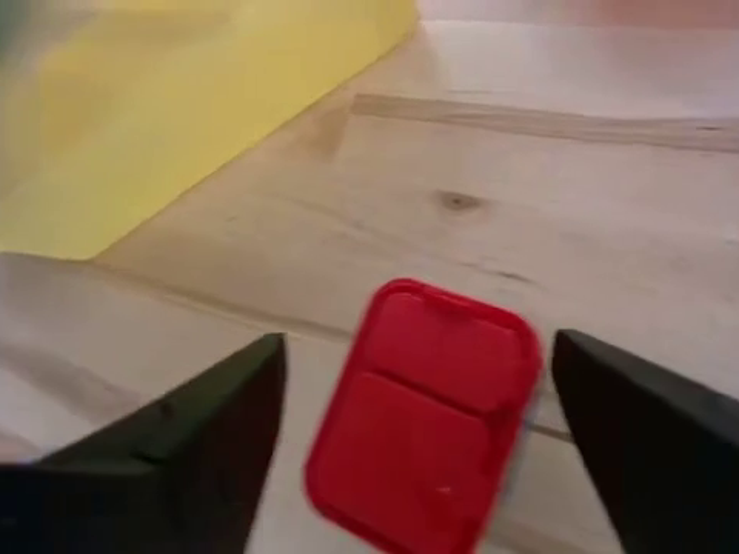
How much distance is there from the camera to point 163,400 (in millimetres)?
75

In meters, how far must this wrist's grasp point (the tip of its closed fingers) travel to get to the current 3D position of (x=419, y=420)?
0.02

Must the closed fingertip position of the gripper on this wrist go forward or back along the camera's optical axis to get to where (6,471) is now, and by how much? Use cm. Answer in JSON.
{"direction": "back", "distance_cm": 7.1}

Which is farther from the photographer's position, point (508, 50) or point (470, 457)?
point (508, 50)

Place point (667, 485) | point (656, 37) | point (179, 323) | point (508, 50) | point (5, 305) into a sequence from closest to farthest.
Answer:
point (667, 485) < point (656, 37) < point (508, 50) < point (179, 323) < point (5, 305)

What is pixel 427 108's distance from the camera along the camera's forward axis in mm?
237

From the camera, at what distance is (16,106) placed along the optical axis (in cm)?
32.2

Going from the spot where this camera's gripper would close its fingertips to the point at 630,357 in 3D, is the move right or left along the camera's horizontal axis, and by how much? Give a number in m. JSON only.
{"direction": "right", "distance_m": 0.033}

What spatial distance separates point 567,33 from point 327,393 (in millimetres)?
192

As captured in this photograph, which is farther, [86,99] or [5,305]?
[86,99]

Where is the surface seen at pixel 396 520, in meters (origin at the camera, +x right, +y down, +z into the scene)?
(0.006, 0.058, 0.119)

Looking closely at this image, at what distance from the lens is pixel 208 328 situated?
0.25 meters

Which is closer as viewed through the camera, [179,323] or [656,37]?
[656,37]

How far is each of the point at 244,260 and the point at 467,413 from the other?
163mm

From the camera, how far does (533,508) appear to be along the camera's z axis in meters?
0.18

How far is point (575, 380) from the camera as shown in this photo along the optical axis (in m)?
0.10

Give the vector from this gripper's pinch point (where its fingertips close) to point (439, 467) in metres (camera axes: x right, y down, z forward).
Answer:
(0.003, 0.027, 0.010)

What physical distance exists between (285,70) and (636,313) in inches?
7.14

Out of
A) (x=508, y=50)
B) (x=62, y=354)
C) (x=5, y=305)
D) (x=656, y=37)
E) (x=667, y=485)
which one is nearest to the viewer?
(x=667, y=485)

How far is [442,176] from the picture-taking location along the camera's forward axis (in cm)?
22.5

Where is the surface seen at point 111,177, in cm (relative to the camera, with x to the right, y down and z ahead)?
(-12.1, -4.7, 23.9)

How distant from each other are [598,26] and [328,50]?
0.395ft

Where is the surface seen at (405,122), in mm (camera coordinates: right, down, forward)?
(17, -74, 239)

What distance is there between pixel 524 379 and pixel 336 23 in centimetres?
17.7

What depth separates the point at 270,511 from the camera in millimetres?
216

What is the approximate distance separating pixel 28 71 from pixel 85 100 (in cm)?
5.6

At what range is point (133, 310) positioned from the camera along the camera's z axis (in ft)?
0.89
